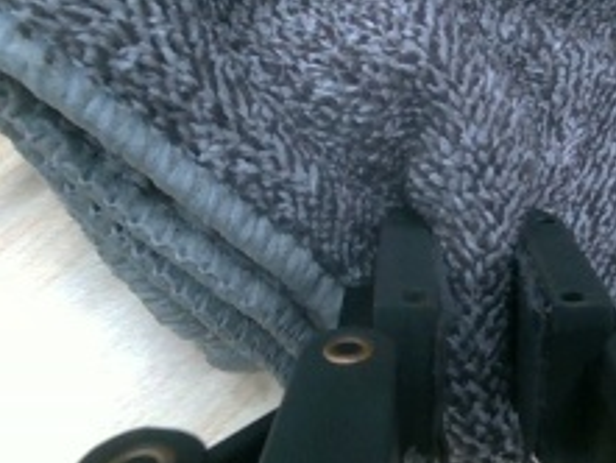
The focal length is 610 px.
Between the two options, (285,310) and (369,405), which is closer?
(369,405)

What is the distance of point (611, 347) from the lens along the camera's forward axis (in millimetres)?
64

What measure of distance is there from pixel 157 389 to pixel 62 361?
17mm

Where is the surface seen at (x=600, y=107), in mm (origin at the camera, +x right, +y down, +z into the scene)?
(53, -23, 102)

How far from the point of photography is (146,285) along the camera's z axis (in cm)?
10.5

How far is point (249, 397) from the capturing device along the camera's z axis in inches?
4.10

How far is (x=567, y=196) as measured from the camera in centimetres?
9.6

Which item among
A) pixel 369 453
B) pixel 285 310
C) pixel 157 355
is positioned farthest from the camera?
pixel 157 355

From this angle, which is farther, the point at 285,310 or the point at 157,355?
the point at 157,355

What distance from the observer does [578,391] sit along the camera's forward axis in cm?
6.9

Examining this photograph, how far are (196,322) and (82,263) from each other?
2.7 centimetres

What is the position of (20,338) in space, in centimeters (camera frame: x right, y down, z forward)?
(-4.9, 1.8, 11.4)

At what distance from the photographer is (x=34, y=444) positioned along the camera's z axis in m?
0.109

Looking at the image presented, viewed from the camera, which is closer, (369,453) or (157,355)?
(369,453)

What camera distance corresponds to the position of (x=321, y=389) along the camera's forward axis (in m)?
0.061

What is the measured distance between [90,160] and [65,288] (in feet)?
0.124

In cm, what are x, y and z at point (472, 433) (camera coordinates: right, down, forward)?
(2.3, 2.9, 8.4)

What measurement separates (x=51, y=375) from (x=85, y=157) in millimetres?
45

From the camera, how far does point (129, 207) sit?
8.8 centimetres

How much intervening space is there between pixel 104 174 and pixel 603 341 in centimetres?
6.9

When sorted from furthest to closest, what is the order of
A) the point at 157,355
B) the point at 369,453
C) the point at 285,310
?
the point at 157,355
the point at 285,310
the point at 369,453

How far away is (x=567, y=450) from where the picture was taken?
0.233 ft
